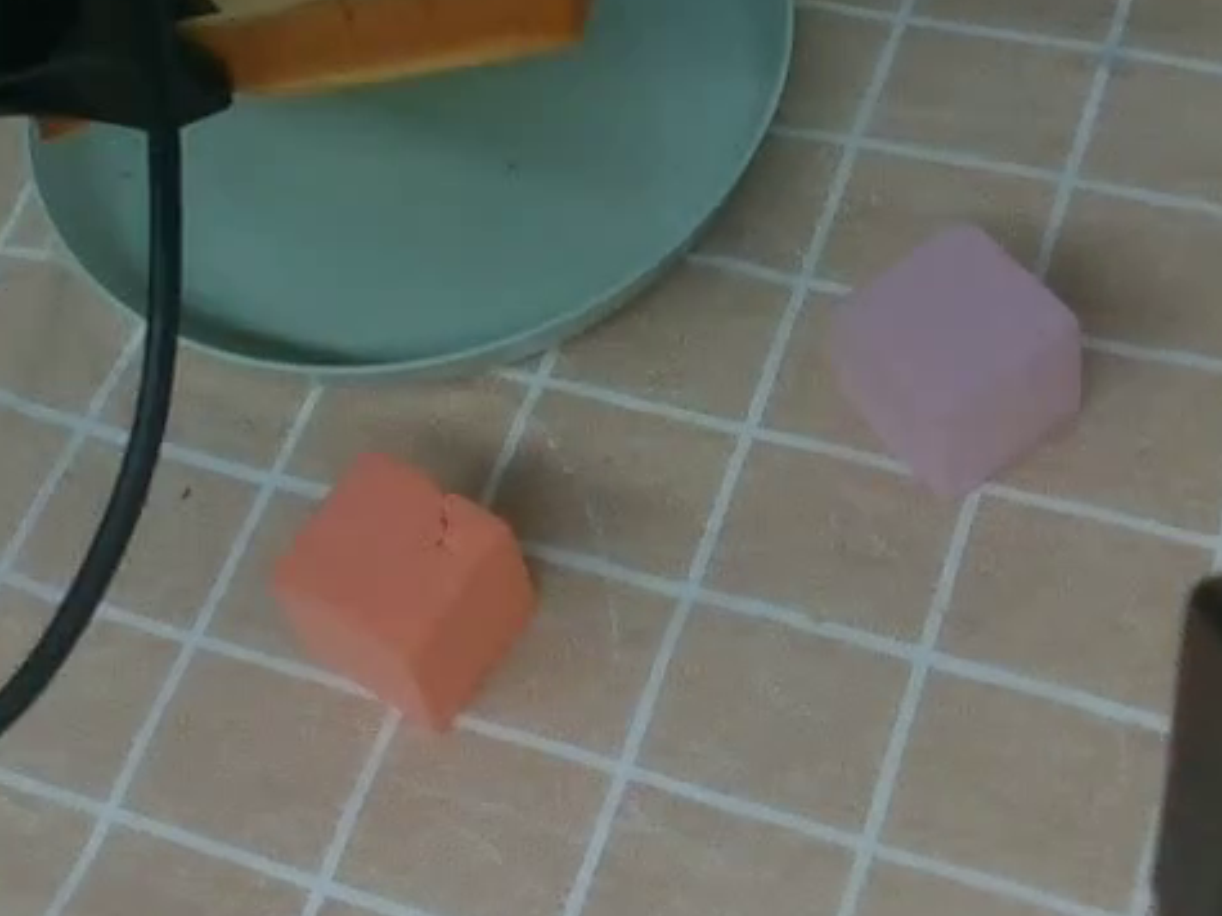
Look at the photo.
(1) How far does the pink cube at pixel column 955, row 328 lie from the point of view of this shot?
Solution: About 0.46 m.
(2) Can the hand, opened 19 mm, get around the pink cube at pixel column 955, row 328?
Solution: nope
